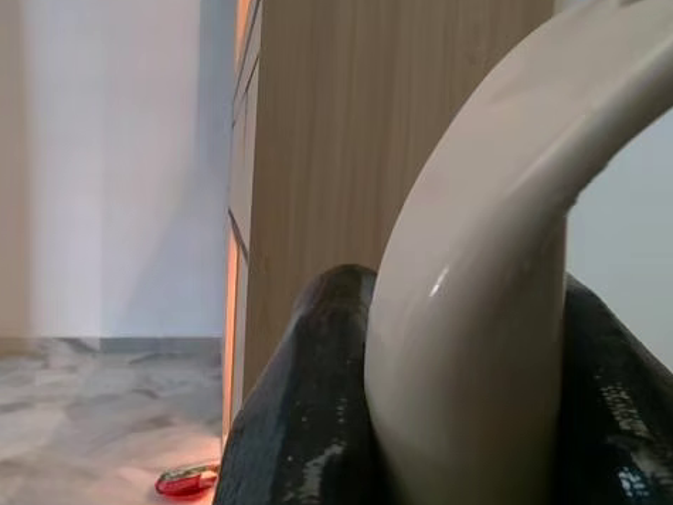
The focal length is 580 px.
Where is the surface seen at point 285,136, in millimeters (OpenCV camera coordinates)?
(-71, -165, 825)

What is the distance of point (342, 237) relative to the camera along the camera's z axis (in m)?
0.857

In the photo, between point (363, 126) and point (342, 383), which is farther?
point (363, 126)

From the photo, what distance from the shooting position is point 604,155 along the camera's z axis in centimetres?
6.7

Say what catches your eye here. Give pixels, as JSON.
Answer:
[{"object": "dustpan handle", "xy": [498, 288]}]

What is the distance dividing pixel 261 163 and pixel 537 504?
0.789 meters

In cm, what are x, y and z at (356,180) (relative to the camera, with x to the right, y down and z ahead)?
(3.0, -10.6, 85.0)

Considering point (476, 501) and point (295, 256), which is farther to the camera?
point (295, 256)

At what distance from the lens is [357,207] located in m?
0.855

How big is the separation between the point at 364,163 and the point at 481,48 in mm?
248

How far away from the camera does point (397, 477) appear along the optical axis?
0.058m

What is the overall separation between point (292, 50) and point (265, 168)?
0.169m

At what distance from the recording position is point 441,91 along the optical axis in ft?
2.818

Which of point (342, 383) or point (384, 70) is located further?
point (384, 70)

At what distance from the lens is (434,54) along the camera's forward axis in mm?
850

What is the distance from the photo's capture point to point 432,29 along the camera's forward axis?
0.845 m

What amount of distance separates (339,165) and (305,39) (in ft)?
0.595

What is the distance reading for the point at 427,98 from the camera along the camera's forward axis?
856 millimetres
